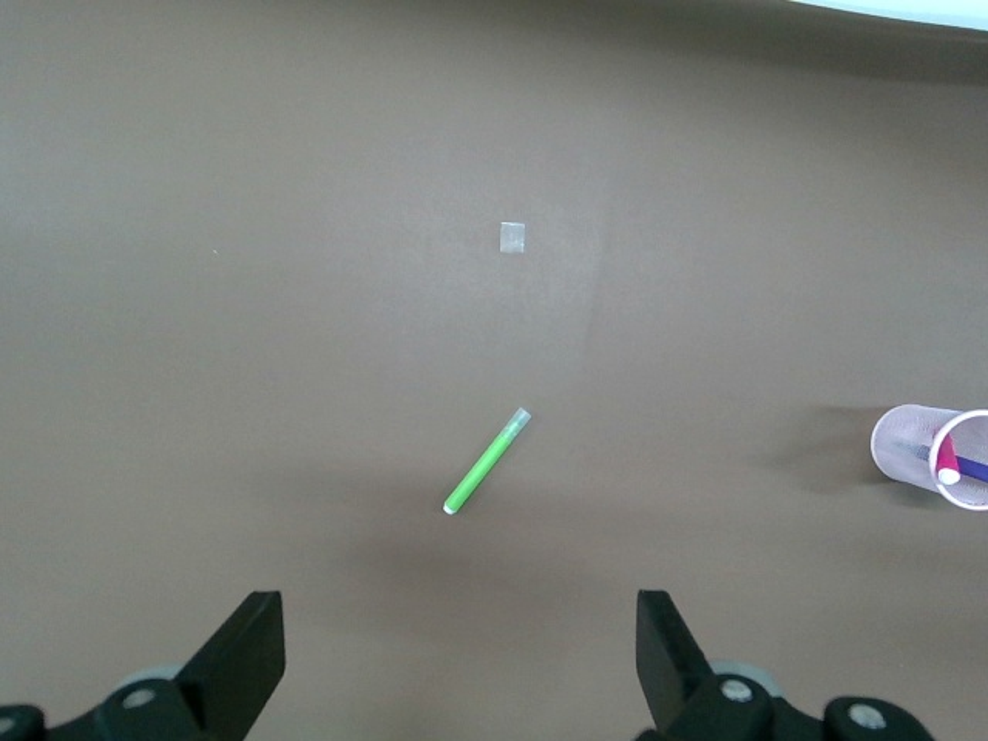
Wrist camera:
### how far to the green pen at pixel x=488, y=463 from the fingertips
In m, please.
About 0.45 m

